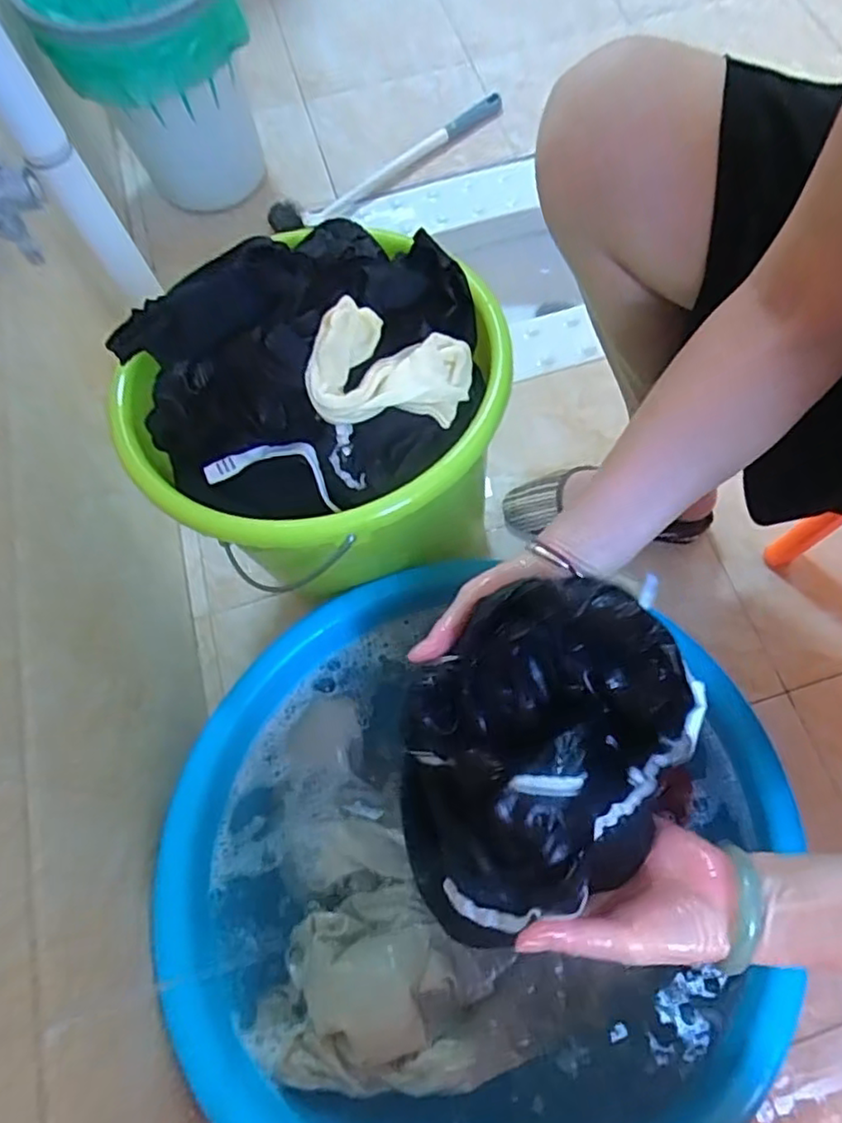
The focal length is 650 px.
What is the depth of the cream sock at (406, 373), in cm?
48.4
